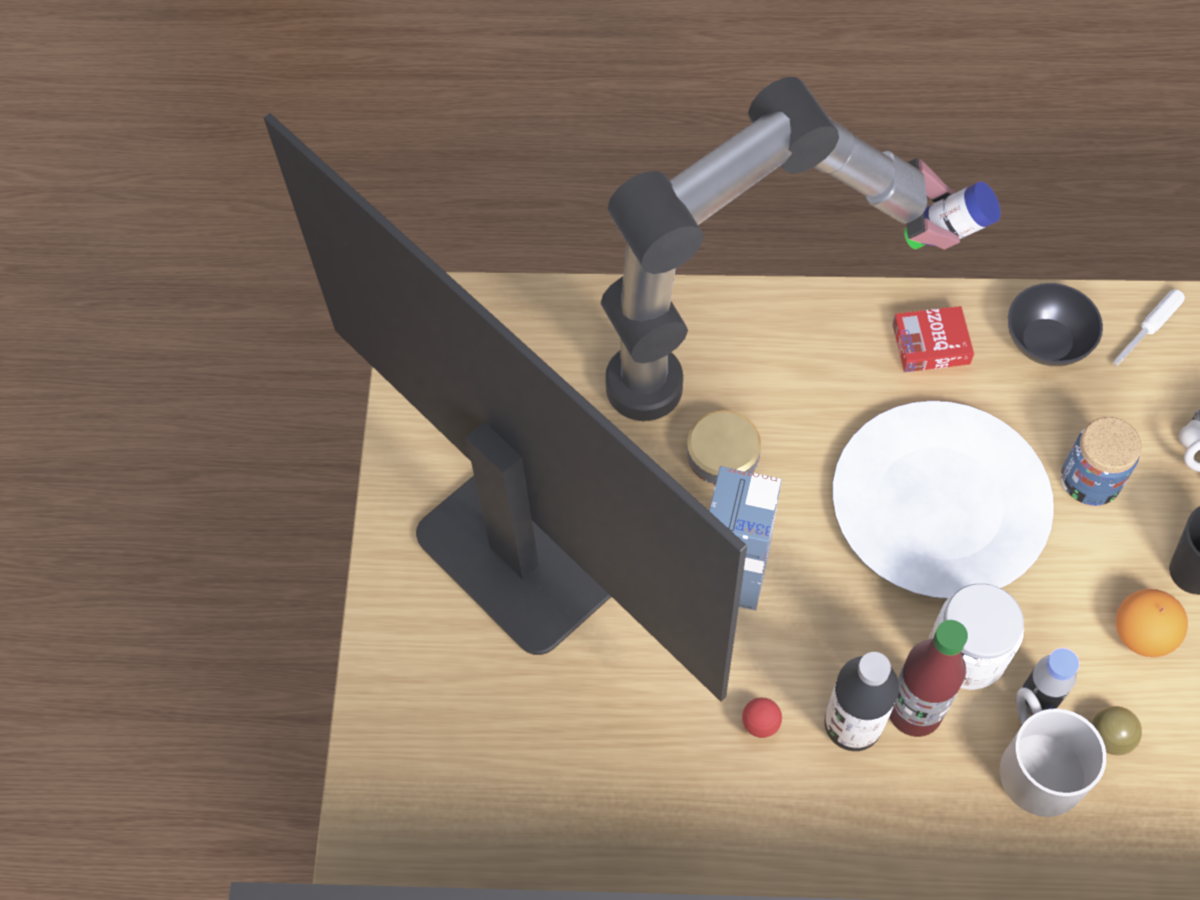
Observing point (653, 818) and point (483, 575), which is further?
point (483, 575)

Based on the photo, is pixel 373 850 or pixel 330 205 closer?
pixel 330 205

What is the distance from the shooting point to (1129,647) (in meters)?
1.695

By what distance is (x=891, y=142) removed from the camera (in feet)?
9.469

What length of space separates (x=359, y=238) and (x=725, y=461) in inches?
21.12

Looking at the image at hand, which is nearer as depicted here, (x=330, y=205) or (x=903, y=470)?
(x=330, y=205)

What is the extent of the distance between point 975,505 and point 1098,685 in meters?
0.241

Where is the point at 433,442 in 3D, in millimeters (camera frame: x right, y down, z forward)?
(-197, -9, 1863)

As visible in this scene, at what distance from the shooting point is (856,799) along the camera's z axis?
1.655m

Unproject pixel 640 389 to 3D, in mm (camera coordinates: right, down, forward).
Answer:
(47, -70, 1835)

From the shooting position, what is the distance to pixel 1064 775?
5.436 ft

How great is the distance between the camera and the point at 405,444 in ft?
6.110

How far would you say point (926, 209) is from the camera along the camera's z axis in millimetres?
1891

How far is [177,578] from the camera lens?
8.293 ft

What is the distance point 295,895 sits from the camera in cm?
134.8

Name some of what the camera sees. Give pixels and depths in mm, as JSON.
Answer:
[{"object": "mug", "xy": [1051, 759], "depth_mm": 1665}, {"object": "ball", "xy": [1118, 729], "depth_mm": 1631}]

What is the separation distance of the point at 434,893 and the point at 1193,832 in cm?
80.8

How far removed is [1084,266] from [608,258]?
83.2cm
